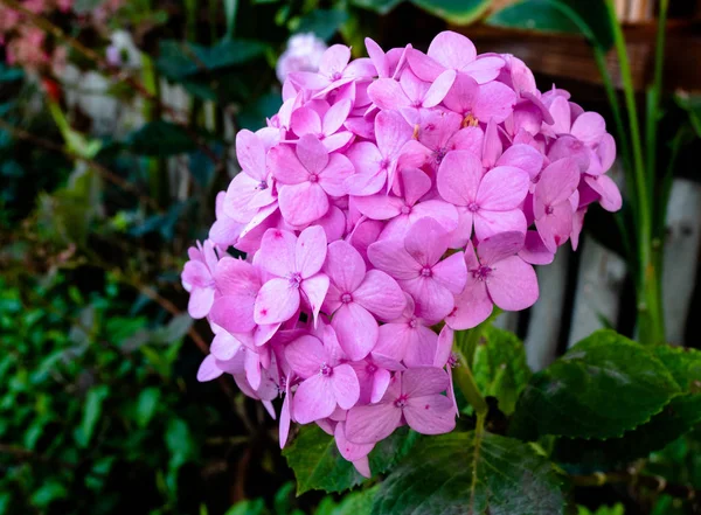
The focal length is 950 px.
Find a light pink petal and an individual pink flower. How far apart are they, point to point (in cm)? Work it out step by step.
Light pink petal: pixel (430, 415), depth ≈ 34.5 cm
Individual pink flower: pixel (358, 299), depth ≈ 32.8 cm
Offset in the image plane ≈ 5.0 cm
Depth offset = 34.5 - 32.8 = 1.7 cm
Distance = √(offset in the image plane² + depth offset²) = √(5.0² + 1.7²) = 5.3 cm
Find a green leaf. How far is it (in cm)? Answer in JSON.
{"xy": [595, 390], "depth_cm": 40.5}
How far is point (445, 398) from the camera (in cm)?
34.0
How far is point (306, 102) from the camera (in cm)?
36.5
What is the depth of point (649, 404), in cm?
38.5
